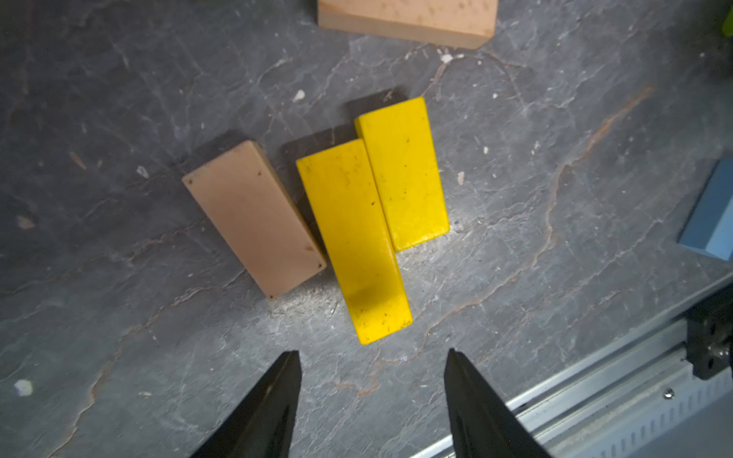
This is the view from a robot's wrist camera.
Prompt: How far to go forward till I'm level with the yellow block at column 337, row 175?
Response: Around 4.1 cm forward.

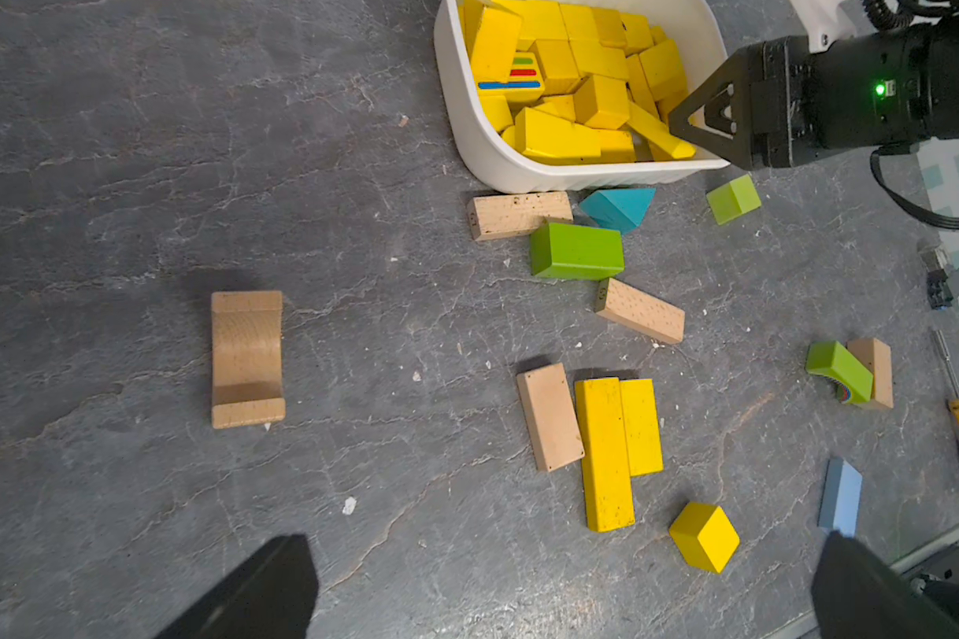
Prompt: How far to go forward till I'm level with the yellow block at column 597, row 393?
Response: Around 22.0 cm forward.

